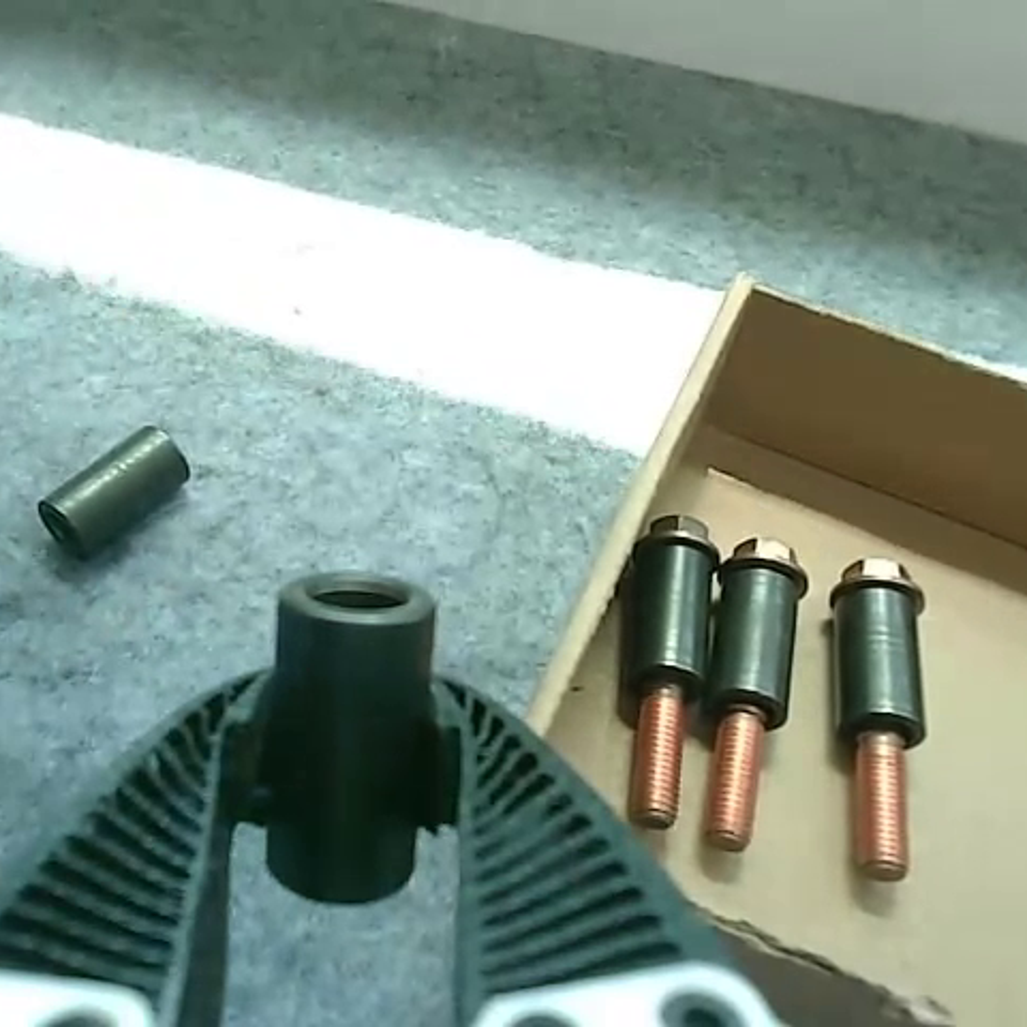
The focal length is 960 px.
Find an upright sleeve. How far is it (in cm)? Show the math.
Position in the image: (354, 642)
Edges: (336, 574), (348, 901)
Span in the image = sqrt((348 - 336)^2 + (901 - 574)^2) = 327 px
Real span: about 4.0 cm
Depth = focal length * real span / span in the image = 960 * 4.0 / 327 = 11.7 cm
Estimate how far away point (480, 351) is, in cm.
29.3
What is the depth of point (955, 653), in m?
0.239
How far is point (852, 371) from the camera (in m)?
0.248
